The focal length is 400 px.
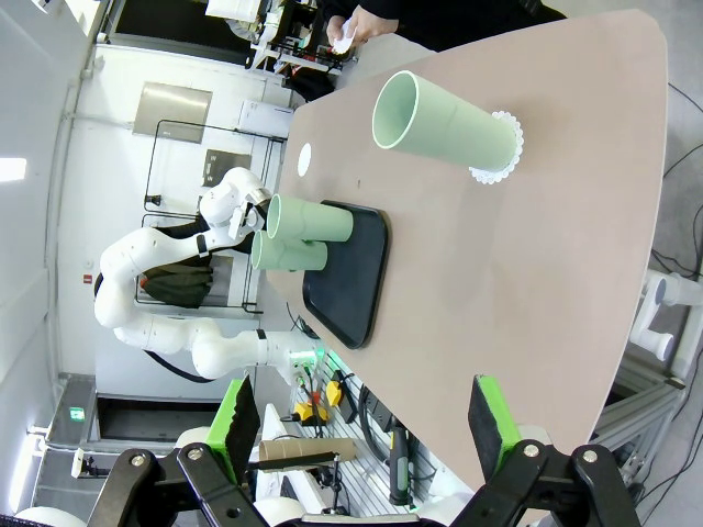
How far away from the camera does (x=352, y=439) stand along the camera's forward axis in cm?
102.0

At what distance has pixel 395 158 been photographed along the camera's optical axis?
677 mm

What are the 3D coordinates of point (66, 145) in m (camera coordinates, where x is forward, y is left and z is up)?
(3.335, 3.124, 1.391)

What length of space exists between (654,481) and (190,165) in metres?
4.62

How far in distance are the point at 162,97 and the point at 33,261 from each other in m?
2.24

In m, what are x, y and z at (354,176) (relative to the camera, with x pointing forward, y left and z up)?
(0.820, 0.005, 0.206)

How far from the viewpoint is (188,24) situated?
368.5 centimetres

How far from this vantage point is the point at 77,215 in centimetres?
366.1

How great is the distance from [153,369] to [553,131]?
466.8 cm

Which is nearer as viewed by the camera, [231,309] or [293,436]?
[293,436]

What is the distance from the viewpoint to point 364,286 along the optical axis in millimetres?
736

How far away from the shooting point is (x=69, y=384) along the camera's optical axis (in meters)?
4.05

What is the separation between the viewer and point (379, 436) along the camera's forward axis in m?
0.91

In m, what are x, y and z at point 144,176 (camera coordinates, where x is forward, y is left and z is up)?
(3.890, 2.339, 1.085)

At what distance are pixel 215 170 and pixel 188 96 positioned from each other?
93.1 cm

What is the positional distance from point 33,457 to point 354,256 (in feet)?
13.45

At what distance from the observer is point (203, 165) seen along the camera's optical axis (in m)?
4.13

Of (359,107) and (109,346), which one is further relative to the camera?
(109,346)

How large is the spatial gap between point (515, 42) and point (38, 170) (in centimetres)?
407.0

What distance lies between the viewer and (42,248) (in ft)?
10.68

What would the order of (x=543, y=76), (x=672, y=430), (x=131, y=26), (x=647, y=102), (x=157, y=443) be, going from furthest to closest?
1. (x=157, y=443)
2. (x=131, y=26)
3. (x=672, y=430)
4. (x=543, y=76)
5. (x=647, y=102)

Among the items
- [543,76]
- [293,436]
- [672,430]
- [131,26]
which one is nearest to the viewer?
[543,76]

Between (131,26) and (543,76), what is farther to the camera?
(131,26)
